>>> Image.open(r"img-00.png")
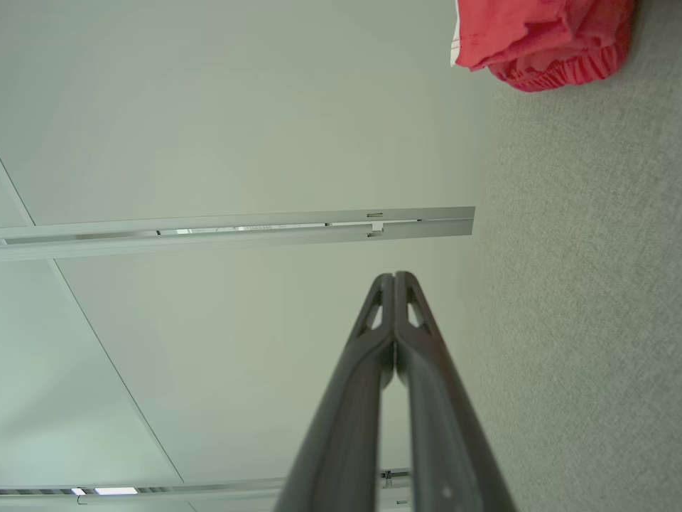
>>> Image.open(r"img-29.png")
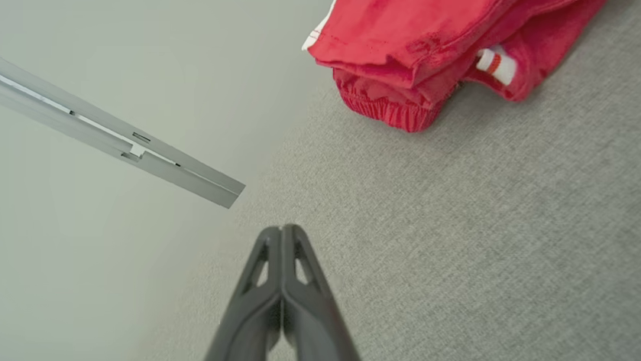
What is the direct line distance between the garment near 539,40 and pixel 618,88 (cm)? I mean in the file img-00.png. 6.2 cm.
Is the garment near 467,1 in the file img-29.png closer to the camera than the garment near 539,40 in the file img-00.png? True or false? False.
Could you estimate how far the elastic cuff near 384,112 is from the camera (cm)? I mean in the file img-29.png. 24.4 cm.
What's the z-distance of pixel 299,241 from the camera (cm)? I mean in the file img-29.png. 9.7 cm.
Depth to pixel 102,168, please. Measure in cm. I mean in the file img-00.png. 78.3 cm.
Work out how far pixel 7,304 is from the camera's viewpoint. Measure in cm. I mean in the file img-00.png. 94.0 cm.
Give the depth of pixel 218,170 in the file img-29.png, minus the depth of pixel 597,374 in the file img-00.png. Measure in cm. 62.4 cm.
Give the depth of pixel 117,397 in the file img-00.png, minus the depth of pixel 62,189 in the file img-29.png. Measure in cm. 36.4 cm.
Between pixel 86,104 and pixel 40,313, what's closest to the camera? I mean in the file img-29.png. Pixel 86,104.
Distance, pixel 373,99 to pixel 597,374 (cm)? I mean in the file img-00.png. 61.5 cm.
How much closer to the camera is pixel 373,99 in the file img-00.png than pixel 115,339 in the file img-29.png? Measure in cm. 28.6 cm.
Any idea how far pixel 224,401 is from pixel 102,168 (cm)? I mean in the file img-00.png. 75.9 cm.
